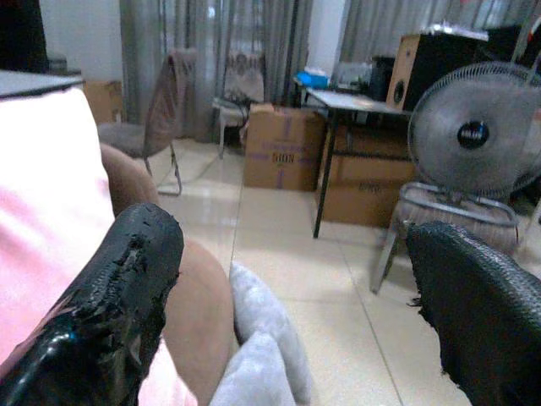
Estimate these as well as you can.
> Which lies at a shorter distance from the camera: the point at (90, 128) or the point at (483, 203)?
point at (90, 128)
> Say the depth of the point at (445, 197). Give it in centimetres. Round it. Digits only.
136
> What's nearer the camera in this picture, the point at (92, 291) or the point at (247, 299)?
point at (92, 291)
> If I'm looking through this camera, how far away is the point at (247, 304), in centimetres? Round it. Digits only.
82
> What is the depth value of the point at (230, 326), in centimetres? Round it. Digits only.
76
